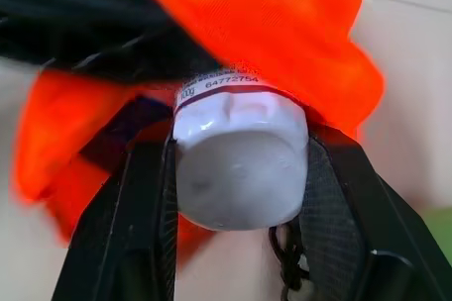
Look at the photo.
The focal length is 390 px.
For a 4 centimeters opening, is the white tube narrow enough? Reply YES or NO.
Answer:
YES
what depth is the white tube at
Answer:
roughly 8.0 centimeters
